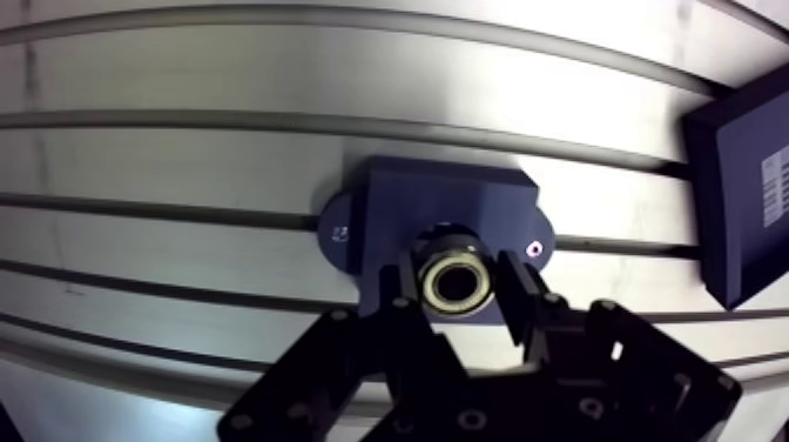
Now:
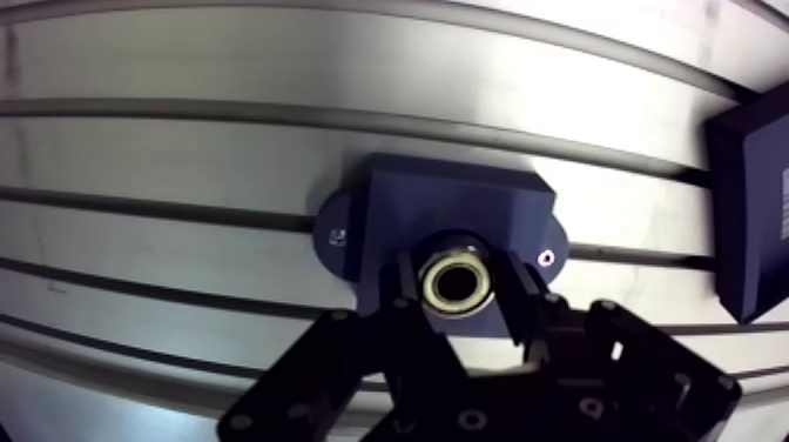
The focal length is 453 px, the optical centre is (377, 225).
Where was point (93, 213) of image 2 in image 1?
[109, 217]
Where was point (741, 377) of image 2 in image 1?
[730, 366]
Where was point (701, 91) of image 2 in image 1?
[677, 88]
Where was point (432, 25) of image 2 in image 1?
[422, 37]
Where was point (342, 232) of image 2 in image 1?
[344, 229]
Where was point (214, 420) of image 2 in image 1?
[220, 415]
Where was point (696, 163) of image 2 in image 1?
[675, 157]
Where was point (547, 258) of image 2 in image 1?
[535, 249]
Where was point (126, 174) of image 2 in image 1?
[141, 180]
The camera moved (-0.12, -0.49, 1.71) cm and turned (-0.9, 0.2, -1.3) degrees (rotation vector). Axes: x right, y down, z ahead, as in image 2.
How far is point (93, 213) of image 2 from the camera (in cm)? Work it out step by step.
Same point in image 1: (109, 217)
Lens distortion: too large to triangulate
Depth by eye ≈ 20.2 cm
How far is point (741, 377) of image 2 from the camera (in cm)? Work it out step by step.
Same point in image 1: (730, 366)
Lens distortion: too large to triangulate
Depth by eye ≈ 26.8 cm
